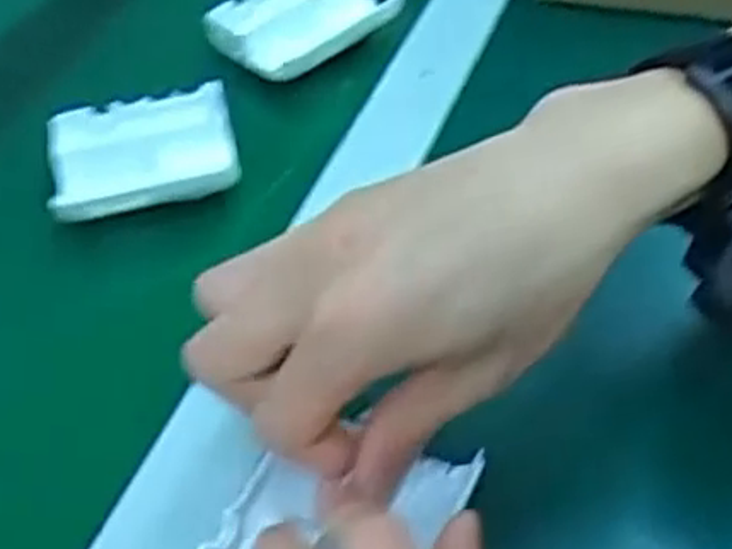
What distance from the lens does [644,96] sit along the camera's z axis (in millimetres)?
329

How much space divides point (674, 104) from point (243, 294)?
140mm

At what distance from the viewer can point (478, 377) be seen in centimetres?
31.9

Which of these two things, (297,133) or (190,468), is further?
(297,133)

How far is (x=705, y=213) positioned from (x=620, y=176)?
4.4cm

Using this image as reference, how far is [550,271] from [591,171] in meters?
0.031

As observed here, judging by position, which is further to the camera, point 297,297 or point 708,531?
point 708,531

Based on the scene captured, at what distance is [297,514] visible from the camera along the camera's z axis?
344mm

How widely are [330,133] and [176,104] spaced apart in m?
0.073

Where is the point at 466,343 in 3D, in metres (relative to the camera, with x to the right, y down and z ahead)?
(0.029, 0.020, 0.306)

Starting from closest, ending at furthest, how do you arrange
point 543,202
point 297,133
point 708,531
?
point 543,202
point 708,531
point 297,133

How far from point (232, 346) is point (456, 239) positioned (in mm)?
77

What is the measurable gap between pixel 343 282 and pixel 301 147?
0.745 ft

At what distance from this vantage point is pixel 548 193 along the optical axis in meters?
0.303

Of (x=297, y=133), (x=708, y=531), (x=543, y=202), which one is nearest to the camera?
(x=543, y=202)

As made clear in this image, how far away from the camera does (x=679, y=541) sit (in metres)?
0.374

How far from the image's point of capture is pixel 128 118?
1.663ft

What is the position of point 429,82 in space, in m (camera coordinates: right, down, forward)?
(0.031, -0.094, 0.539)

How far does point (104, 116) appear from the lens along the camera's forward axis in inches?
19.93

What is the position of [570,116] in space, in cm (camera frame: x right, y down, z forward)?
(6.1, -4.7, 32.6)

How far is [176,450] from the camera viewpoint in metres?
0.380

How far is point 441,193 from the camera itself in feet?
1.033

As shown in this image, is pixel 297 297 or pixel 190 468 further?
pixel 190 468
